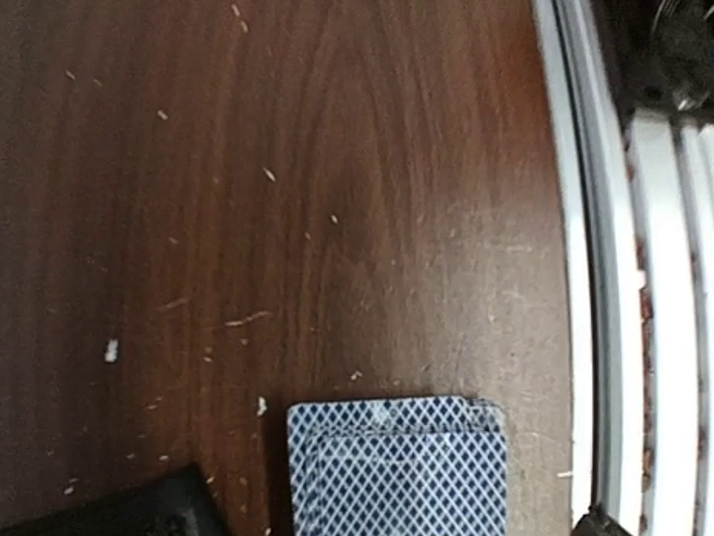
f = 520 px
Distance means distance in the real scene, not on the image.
the spot at (x=687, y=522) / the spot at (x=363, y=154) distance: 21.2 cm
the spot at (x=687, y=522) camera depth: 17.5 cm
the spot at (x=260, y=422) distance from the spot at (x=577, y=436): 12.3 cm
the spot at (x=260, y=422) z-depth: 18.4 cm
the spot at (x=422, y=173) depth: 20.4 cm
the spot at (x=579, y=282) distance from viewpoint: 19.6 cm
